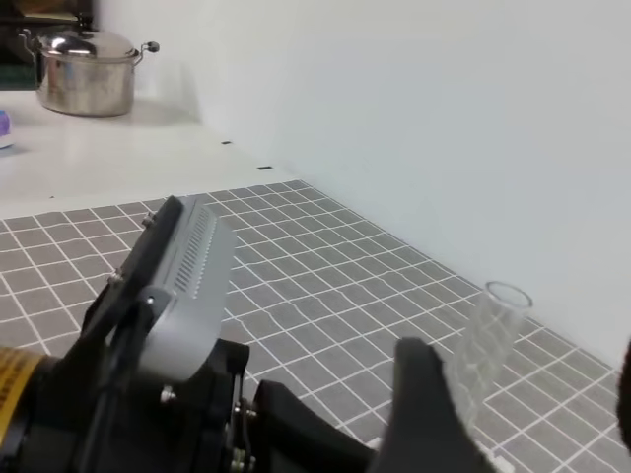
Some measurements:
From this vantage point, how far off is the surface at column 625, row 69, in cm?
About 65.6 centimeters from the camera.
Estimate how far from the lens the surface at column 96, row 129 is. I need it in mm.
That's 1218 millimeters.
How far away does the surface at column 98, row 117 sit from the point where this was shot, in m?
Depth: 1.288 meters.
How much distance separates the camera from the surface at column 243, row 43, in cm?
About 119.3 centimeters from the camera.
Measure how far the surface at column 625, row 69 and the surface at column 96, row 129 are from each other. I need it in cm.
It comes to 95.4 centimeters.
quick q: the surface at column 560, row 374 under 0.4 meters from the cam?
no
